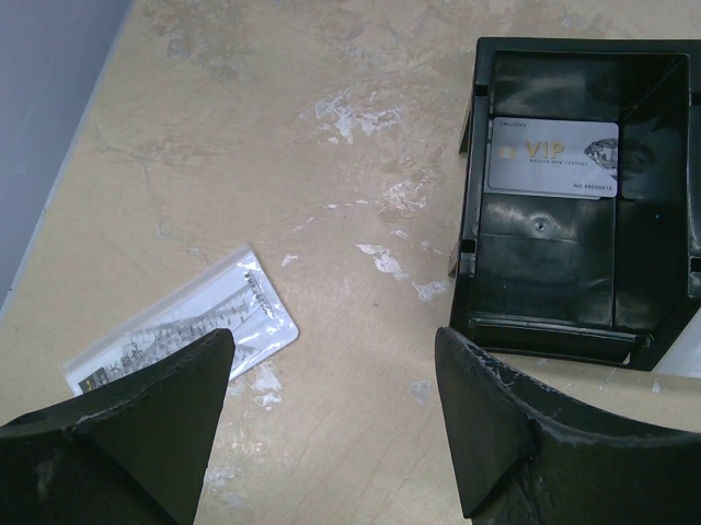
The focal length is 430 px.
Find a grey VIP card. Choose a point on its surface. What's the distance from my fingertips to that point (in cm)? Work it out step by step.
Where the fingertips would meet: pixel (332, 337), depth ~ 14.8 cm
Grey VIP card: pixel (539, 158), depth ~ 29.8 cm
Ahead = object depth - fingertip depth = 29.8 - 14.8 = 15.0 cm
Right of the fingertips ~ 13.7 cm
Down from the fingertips ~ -10.1 cm
Distance = sqrt(ahead**2 + right**2 + down**2) = sqrt(15.0**2 + 13.7**2 + (-10.1)**2) = 22.7 cm
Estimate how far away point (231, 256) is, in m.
0.325
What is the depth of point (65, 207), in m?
0.356
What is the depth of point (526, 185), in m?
0.298
